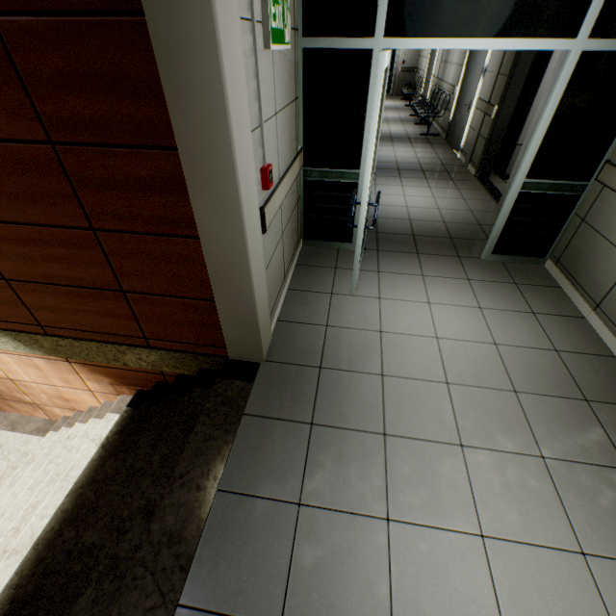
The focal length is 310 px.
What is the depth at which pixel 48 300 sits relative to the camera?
2.51m

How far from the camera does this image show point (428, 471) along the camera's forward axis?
192cm

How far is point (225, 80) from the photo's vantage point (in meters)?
1.34

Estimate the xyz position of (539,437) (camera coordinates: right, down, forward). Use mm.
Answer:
(1566, 876, 2084)

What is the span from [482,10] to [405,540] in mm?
3815

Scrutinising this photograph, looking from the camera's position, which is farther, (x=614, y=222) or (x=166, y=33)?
(x=614, y=222)

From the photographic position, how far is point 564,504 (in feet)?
5.84

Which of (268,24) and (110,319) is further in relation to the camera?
(110,319)

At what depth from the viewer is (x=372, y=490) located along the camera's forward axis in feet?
6.01

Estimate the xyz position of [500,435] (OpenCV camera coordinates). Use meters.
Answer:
(1.31, 0.87, 2.09)

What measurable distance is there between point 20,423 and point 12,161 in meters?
3.83

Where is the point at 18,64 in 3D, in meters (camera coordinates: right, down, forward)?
(-1.35, -1.14, 1.43)

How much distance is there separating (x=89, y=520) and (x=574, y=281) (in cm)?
478

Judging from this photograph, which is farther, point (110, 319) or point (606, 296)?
point (606, 296)

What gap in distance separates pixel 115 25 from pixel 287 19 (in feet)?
4.53

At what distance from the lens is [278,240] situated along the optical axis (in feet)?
9.14

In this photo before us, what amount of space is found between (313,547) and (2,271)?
2.93 m

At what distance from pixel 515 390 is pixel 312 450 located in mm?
1636

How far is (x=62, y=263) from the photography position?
7.26 ft

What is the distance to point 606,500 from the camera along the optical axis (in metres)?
1.79

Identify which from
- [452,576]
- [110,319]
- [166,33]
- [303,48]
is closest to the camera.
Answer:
[166,33]

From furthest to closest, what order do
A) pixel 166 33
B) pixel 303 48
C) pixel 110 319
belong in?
pixel 303 48 → pixel 110 319 → pixel 166 33

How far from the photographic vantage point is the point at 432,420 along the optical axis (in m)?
2.18
